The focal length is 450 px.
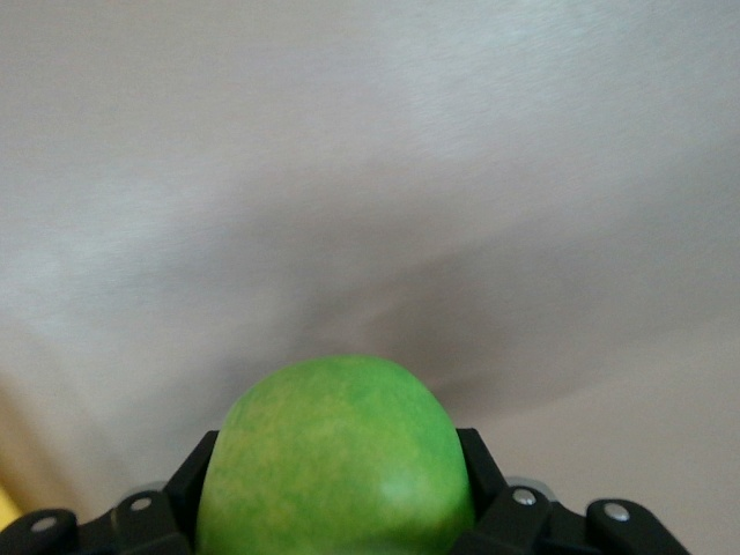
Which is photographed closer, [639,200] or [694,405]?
[639,200]

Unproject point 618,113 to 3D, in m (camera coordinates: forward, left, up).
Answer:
(0.173, -0.095, 0.064)

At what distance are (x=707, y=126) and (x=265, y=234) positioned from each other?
0.602 ft

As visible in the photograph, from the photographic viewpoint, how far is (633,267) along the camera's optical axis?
0.191m

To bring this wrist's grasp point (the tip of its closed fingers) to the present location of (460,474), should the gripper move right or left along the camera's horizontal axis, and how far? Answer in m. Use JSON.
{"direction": "right", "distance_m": 0.035}

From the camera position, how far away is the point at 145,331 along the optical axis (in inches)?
8.65

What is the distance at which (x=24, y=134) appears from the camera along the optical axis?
0.638ft

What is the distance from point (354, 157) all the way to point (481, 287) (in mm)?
79

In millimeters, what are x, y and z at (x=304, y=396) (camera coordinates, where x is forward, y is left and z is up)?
(129, 20, -34)

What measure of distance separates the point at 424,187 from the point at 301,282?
0.070 meters

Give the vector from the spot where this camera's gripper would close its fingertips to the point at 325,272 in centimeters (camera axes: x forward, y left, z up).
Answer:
(3.9, 1.1, 6.3)

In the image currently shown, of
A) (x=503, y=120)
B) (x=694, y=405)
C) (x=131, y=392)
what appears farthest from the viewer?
(x=131, y=392)

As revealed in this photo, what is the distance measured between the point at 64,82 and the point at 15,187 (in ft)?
0.181

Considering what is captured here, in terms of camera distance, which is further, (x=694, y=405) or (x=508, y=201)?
(x=694, y=405)

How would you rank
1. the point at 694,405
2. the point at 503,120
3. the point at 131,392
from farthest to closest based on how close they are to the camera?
the point at 131,392, the point at 694,405, the point at 503,120

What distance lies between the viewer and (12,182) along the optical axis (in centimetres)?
20.2

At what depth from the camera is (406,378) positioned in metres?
0.147

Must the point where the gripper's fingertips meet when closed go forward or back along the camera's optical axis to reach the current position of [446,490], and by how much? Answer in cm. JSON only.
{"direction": "back", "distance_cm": 4.6}

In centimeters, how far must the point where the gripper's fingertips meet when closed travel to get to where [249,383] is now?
7.9

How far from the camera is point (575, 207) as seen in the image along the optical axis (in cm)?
18.5

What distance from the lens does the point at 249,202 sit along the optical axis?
0.642ft

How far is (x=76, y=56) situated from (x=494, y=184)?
0.180 m

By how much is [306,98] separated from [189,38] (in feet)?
0.171

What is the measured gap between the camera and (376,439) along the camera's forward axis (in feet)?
0.388

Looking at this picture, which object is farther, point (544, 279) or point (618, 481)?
point (618, 481)

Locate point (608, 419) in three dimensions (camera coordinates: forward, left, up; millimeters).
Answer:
(214, -114, -67)

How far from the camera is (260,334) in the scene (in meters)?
0.215
